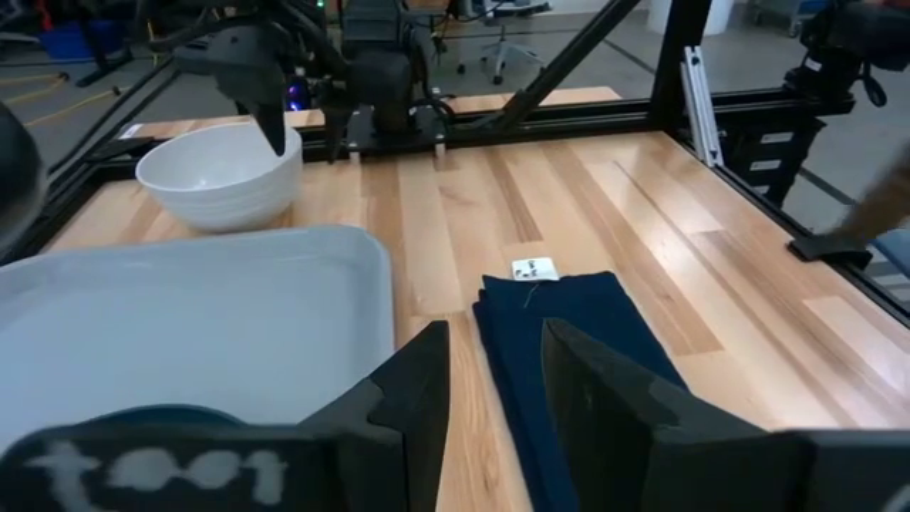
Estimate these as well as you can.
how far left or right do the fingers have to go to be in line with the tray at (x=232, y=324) left 18.8 centimeters
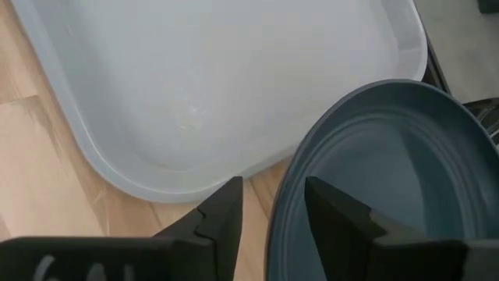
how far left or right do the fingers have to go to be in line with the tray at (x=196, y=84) left 5.5 centimeters
